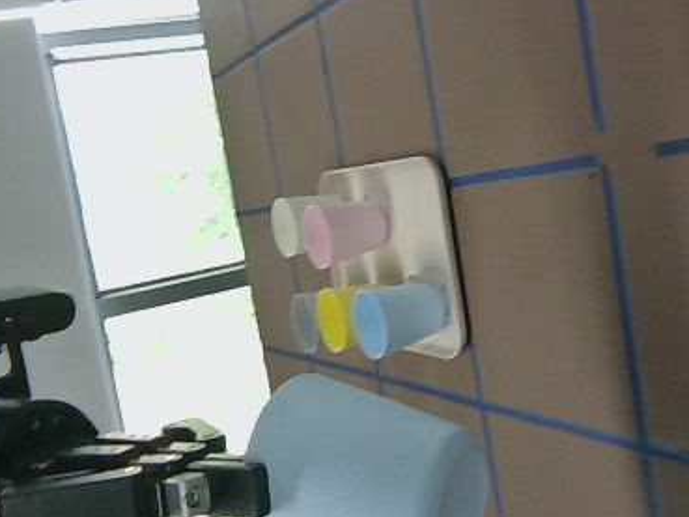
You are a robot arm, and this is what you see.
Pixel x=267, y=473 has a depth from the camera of 34.8 cm.
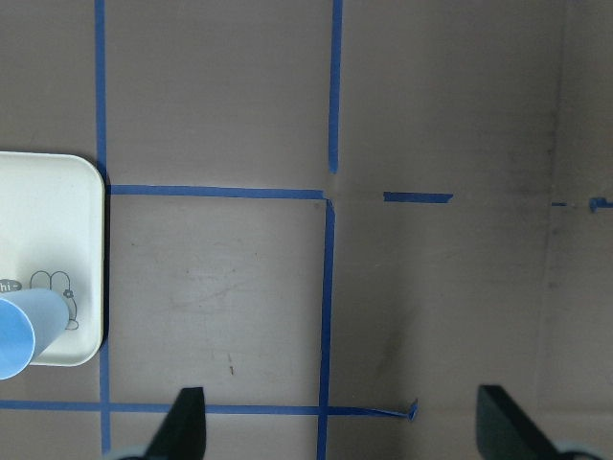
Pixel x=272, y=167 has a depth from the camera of 46.6 cm.
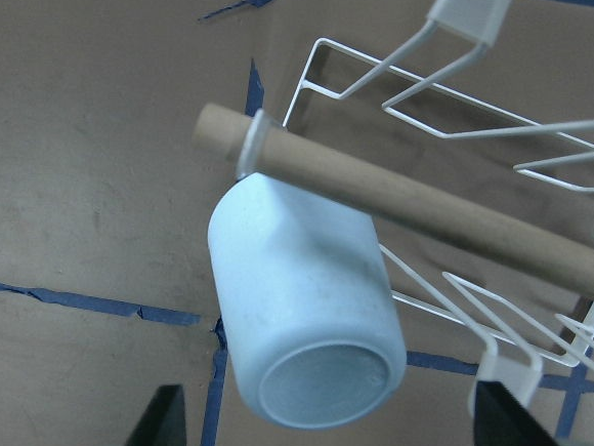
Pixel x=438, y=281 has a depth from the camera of 30.8 cm.
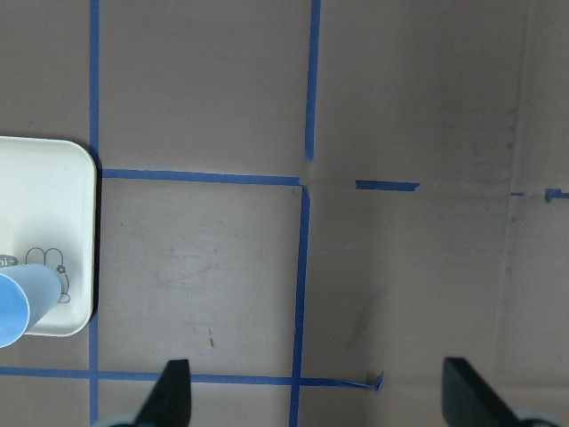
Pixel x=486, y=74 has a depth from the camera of 46.5 cm.
